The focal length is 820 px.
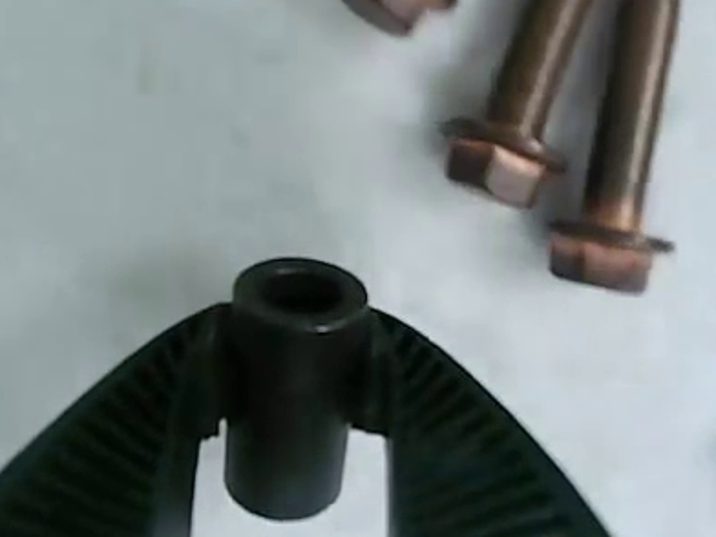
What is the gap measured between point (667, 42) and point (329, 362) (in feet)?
0.239

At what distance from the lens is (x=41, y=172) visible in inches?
5.34

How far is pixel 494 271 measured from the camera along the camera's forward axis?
0.473 feet

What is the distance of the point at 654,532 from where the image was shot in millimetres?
153

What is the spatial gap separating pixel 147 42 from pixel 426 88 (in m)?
0.047

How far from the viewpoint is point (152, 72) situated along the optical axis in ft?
0.442

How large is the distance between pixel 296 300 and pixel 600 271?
1.90 inches

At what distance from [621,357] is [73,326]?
9.6 cm

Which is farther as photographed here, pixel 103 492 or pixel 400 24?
pixel 400 24

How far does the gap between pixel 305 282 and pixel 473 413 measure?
0.107 ft

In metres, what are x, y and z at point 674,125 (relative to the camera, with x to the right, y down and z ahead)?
(0.054, -0.025, 0.143)

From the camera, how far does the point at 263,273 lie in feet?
0.403

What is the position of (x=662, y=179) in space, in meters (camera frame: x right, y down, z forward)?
(0.053, -0.015, 0.144)

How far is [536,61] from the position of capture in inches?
5.05

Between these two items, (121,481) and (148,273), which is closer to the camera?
(121,481)

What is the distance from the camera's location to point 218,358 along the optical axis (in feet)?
0.393

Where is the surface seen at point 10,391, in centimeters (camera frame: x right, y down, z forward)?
(-6.0, 2.1, 14.1)

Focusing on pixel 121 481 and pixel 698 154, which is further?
pixel 698 154

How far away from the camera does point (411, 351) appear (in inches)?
4.74

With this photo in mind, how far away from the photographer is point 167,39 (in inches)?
5.27

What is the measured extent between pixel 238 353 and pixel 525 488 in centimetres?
4.5
